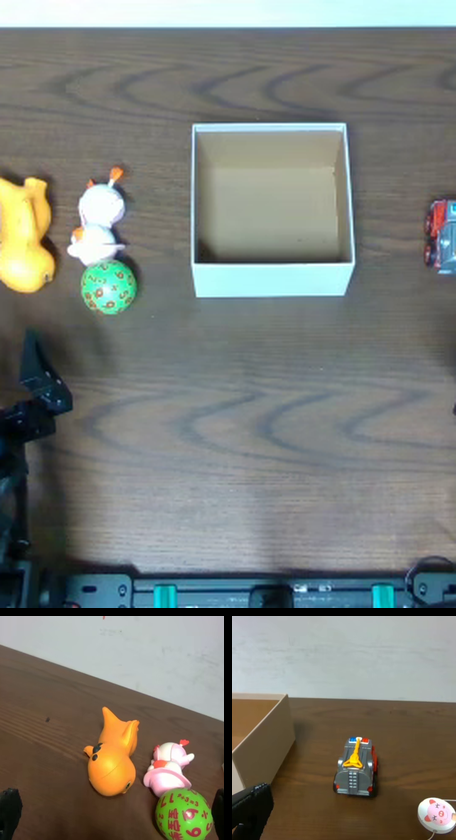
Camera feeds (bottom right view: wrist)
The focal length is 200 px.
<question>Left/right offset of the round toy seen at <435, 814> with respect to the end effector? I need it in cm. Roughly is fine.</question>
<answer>9 cm right</answer>
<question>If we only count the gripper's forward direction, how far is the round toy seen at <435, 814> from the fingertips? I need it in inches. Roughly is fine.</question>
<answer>5 in</answer>
